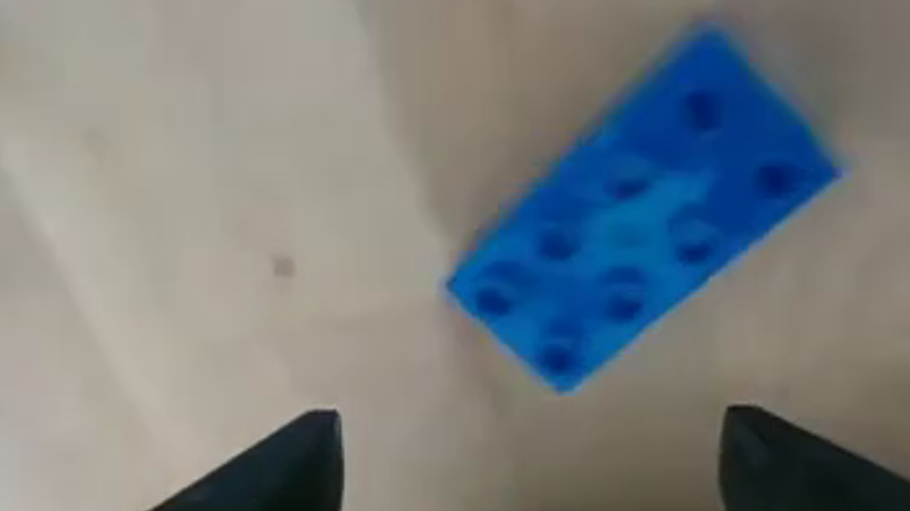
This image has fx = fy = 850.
Estimate the camera's range to the blue block at (697, 162).
[A] 6 cm [B] 13 cm [C] 4 cm [D] 9 cm
=> [B] 13 cm
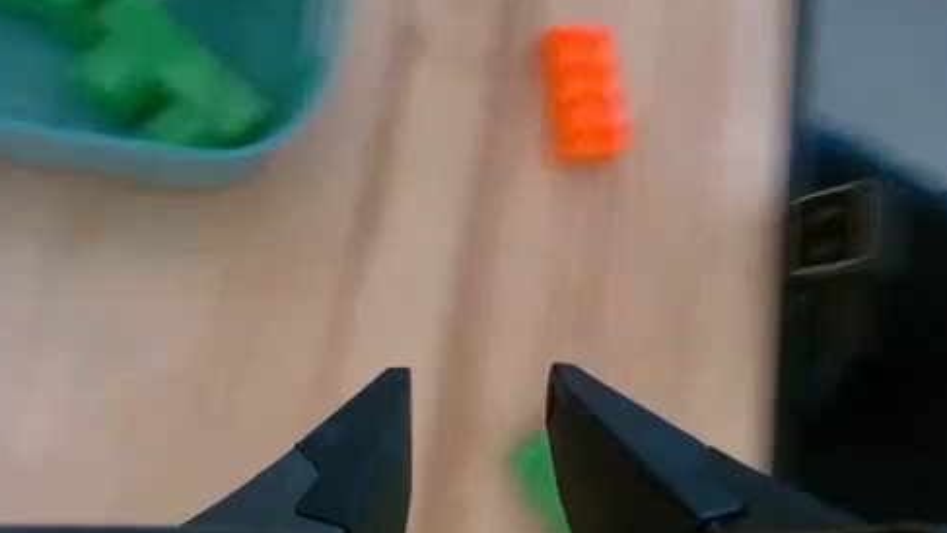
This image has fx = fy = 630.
Estimate the camera's range to the green block at (529, 460).
[A] 28 cm [B] 109 cm [C] 217 cm [D] 55 cm
=> [A] 28 cm
